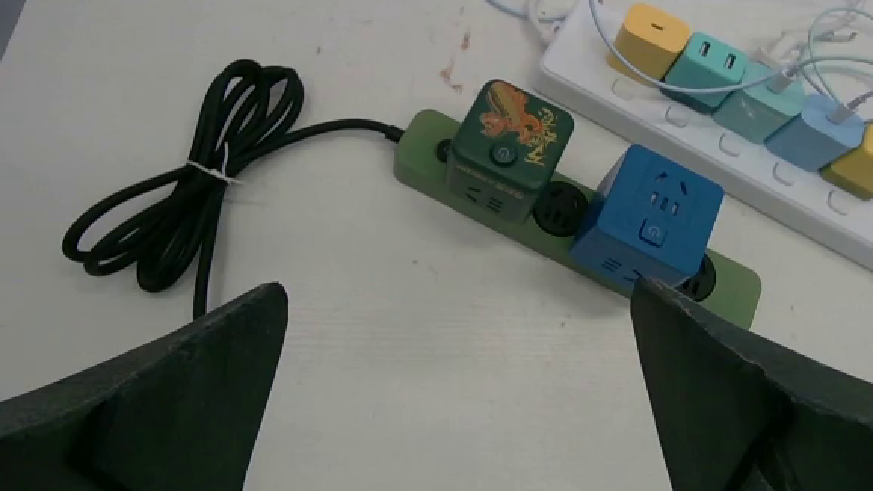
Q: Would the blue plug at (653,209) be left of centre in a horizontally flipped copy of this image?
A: yes
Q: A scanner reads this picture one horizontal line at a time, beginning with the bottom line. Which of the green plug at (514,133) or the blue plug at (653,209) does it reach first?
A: the blue plug
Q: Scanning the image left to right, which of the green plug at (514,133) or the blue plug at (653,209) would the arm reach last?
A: the blue plug
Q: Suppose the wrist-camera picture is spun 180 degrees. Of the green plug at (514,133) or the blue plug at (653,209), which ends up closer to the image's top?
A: the blue plug
